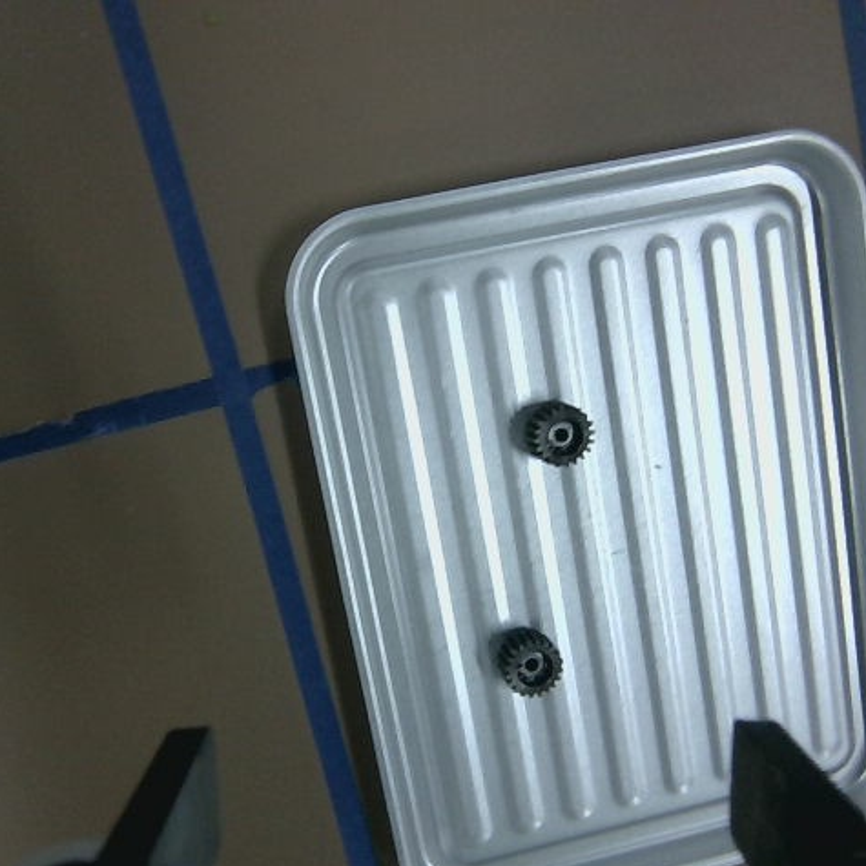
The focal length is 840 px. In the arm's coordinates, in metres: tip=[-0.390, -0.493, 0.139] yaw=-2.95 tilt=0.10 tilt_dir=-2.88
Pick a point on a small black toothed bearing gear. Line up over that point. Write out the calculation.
Small black toothed bearing gear: at (529, 657)
Going straight down, the gripper lands at: (400, 570)
Error right in the picture: about 0.044 m
Error up in the picture: about -0.031 m
Picture right, in the arm's axes = (cos(yaw), sin(yaw)) = (cos(-2.95), sin(-2.95)) = (-0.982, -0.190)
Picture up, in the arm's axes = (-sin(yaw), cos(yaw)) = (0.190, -0.982)
Move = error right * picture right + error up * picture up = 0.044 * (-0.982, -0.190) + (-0.031) * (0.190, -0.982) = (-0.049, 0.022) m
Target = tip + move = (-0.390, -0.493) + (-0.049, 0.022) = (-0.439, -0.471) m
Distance to move = sqrt((-0.049)^2 + 0.022^2) = 0.054 m
Lined up to begin with (within 0.02 m)? 0.054 >= 0.02, so no
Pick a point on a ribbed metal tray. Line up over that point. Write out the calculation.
Ribbed metal tray: at (706, 566)
Going straight down, the gripper lands at: (400, 570)
Error right in the picture: about 0.112 m
Error up in the picture: about -0.003 m
Picture right, in the arm's axes = (cos(yaw), sin(yaw)) = (cos(-2.95), sin(-2.95)) = (-0.982, -0.190)
Picture up, in the arm's axes = (-sin(yaw), cos(yaw)) = (0.190, -0.982)
Move = error right * picture right + error up * picture up = 0.112 * (-0.982, -0.190) + (-0.003) * (0.190, -0.982) = (-0.111, -0.018) m
Target = tip + move = (-0.390, -0.493) + (-0.111, -0.018) = (-0.501, -0.511) m
Distance to move = sqrt((-0.111)^2 + (-0.018)^2) = 0.112 m
Lined up to begin with (within 0.02 m)? 0.112 >= 0.02, so no
